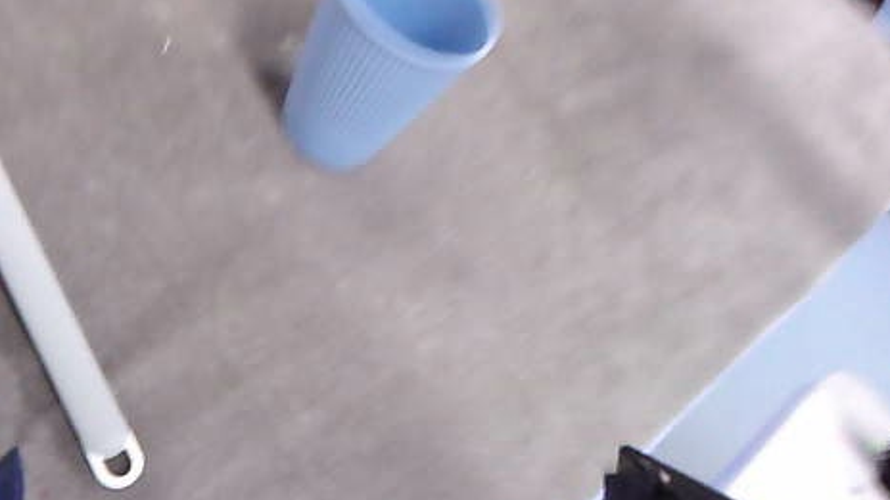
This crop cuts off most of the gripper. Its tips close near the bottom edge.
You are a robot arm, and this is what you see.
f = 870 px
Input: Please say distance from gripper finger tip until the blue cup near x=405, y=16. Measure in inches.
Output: 13.2 inches
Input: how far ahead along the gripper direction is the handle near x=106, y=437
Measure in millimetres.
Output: 190 millimetres
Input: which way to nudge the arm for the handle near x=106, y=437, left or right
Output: Left
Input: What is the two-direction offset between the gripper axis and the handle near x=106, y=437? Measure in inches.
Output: Left 3.3 inches / down 3.9 inches
